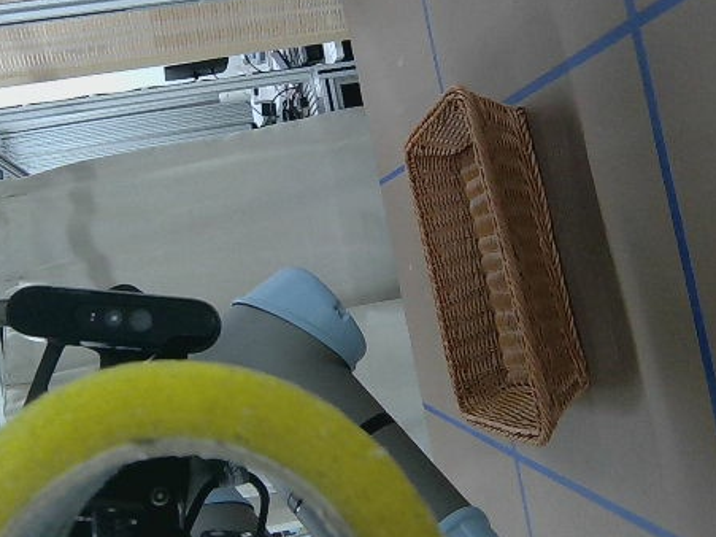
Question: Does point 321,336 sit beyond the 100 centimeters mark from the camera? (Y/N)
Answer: N

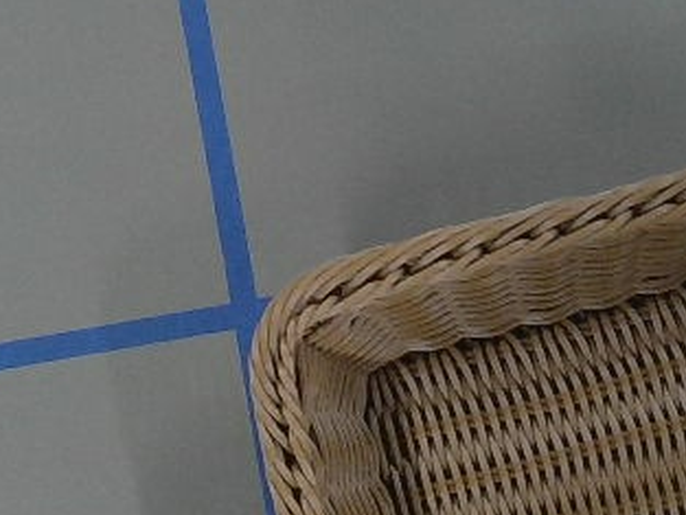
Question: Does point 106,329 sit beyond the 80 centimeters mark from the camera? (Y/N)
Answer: N

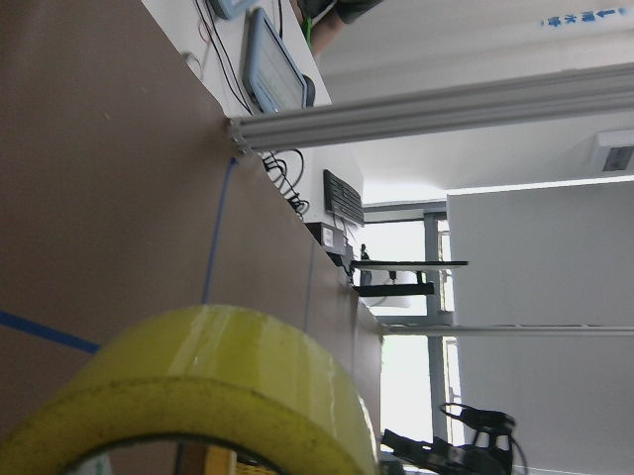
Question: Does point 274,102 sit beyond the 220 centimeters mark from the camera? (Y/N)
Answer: N

